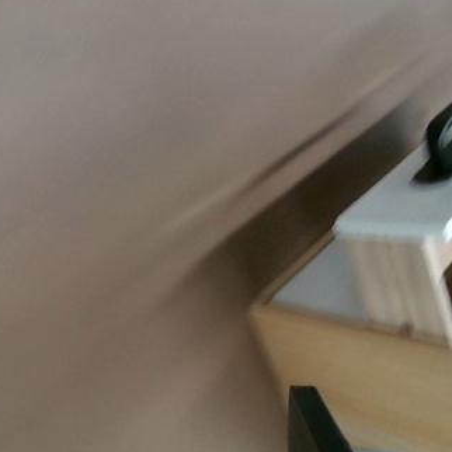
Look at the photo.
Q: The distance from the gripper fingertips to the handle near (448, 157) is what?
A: 31.5 cm.
